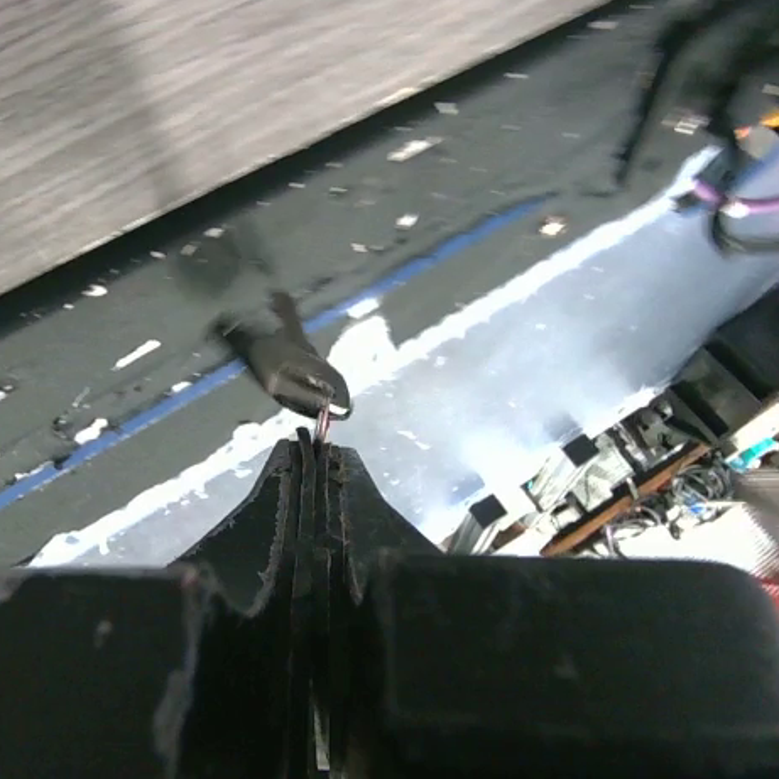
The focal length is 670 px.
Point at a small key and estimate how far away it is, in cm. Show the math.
Location: (283, 357)
Edge pixels: (261, 384), (314, 348)
Size in the image = √((314 - 261)² + (384 - 348)²) = 64 px
Physical size ≈ 1.7 cm
Depth = focal length · physical size / size in the image = 670 · 1.7 / 64 = 17.8 cm
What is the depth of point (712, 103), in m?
0.238
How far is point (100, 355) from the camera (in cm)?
17.5
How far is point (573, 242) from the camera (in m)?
0.277
